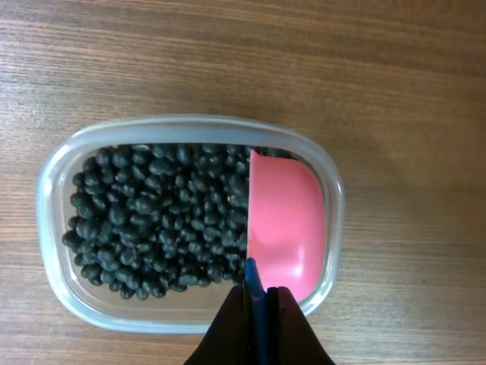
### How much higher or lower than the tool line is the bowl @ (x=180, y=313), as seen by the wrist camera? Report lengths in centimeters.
It's 8.2 centimetres down.

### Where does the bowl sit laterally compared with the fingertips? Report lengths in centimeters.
I'd say 4.9 centimetres left.

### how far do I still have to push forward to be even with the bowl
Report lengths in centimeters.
Still 7.3 centimetres.

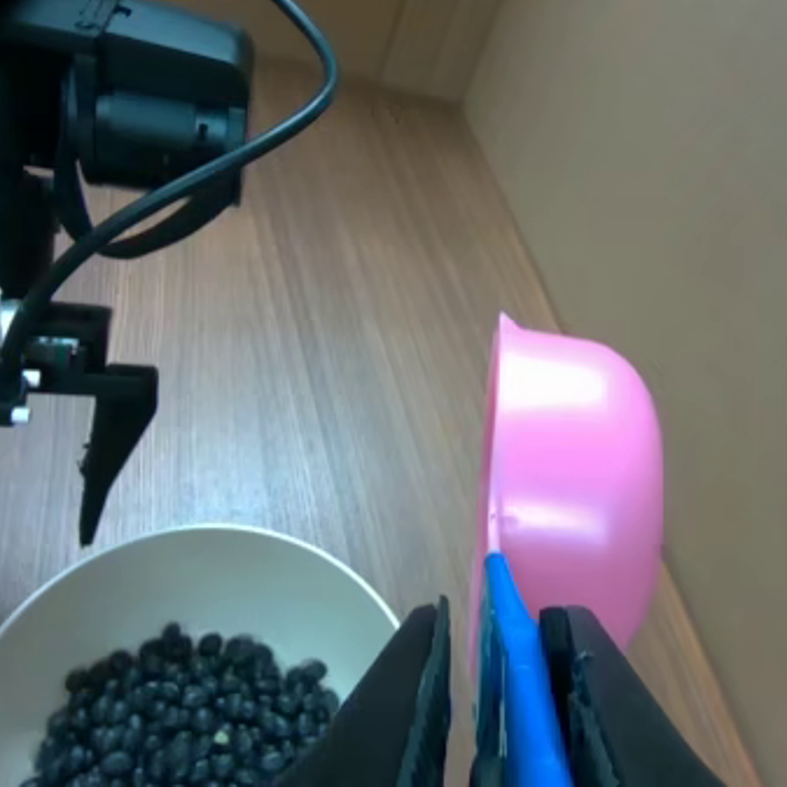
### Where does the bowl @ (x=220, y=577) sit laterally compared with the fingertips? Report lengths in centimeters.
I'd say 13.2 centimetres left.

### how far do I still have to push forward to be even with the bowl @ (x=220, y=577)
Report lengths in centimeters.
Still 20.0 centimetres.

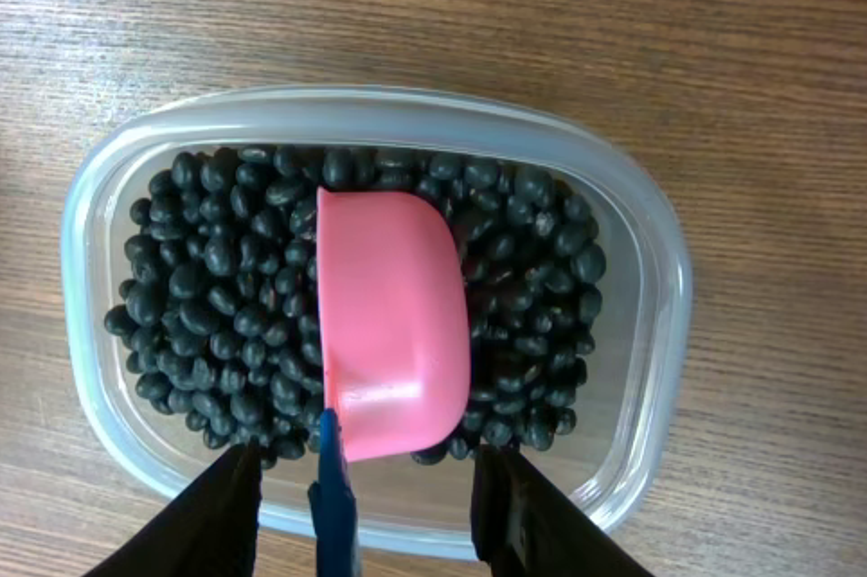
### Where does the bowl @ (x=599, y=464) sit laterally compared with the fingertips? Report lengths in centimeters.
I'd say 5.8 centimetres right.

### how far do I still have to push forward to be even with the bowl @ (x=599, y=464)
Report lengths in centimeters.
Still 4.4 centimetres.

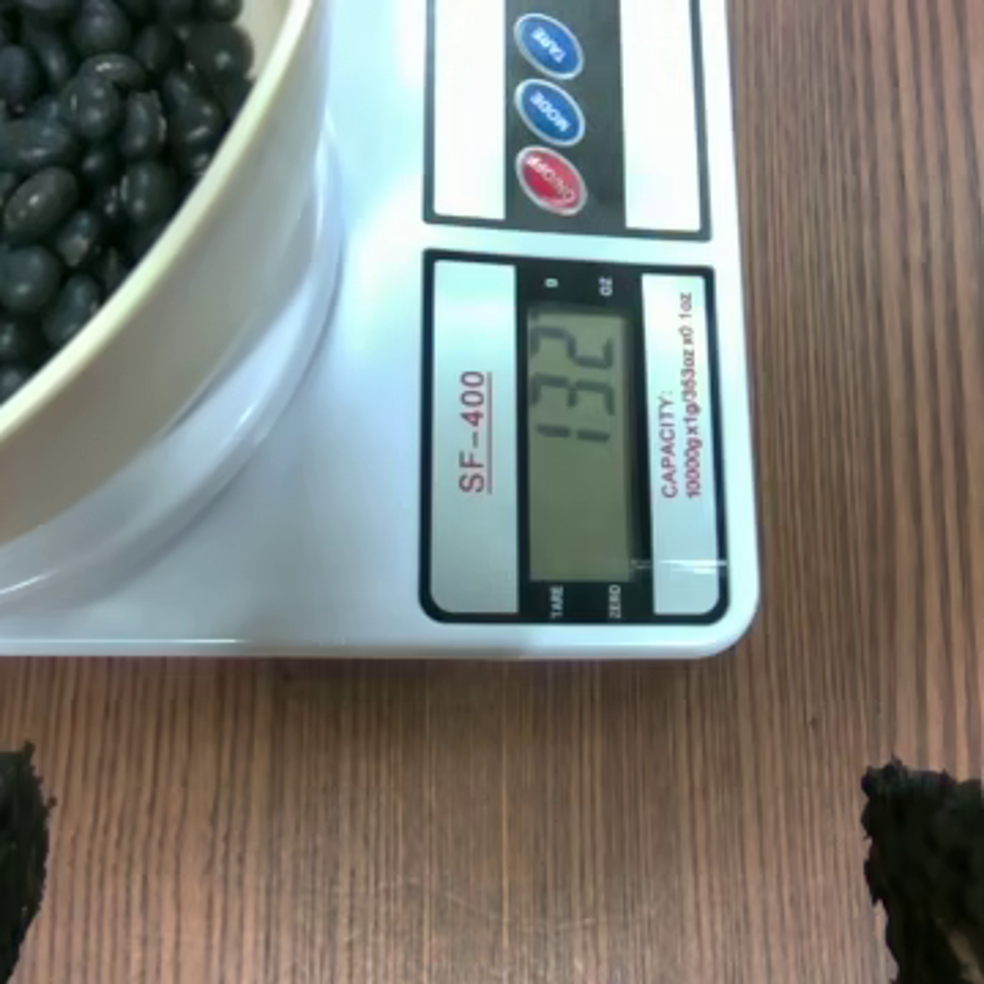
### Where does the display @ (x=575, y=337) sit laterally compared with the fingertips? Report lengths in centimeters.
I'd say 1.9 centimetres right.

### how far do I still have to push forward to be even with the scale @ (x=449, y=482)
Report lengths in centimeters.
Still 7.1 centimetres.

